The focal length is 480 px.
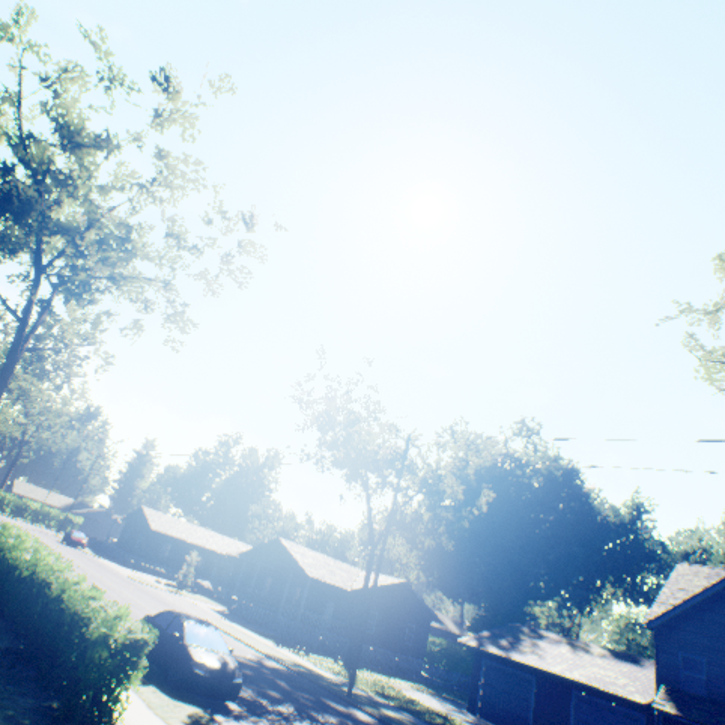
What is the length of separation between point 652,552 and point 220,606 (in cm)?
4450

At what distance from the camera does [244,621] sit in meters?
37.0

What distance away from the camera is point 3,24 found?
1913cm

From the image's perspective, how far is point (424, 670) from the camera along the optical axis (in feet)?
124

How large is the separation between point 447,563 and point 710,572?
29041 millimetres

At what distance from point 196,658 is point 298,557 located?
27522 millimetres

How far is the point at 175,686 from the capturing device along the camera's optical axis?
13003 millimetres

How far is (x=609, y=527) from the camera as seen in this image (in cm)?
5485

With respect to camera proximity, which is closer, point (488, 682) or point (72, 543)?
point (488, 682)

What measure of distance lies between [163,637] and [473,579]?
5055 cm

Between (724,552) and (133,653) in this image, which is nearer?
(133,653)

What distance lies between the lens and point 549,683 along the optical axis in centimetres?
2790

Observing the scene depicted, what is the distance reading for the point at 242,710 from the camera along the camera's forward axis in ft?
45.1

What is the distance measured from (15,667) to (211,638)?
5439mm

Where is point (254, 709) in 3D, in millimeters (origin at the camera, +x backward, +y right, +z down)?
(-14320, -3240, 10242)

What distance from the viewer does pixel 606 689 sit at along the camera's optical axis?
24971mm

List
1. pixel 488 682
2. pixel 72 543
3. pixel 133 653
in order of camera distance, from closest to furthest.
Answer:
pixel 133 653, pixel 488 682, pixel 72 543

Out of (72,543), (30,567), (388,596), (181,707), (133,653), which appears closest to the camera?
(133,653)

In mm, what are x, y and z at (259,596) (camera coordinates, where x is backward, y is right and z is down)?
(-45337, -9884, 22007)

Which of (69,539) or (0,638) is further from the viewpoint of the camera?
(69,539)

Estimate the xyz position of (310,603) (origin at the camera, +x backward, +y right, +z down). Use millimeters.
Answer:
(-43358, -4825, 21550)

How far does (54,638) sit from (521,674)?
27.2 m

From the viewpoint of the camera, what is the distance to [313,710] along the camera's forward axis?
1665cm
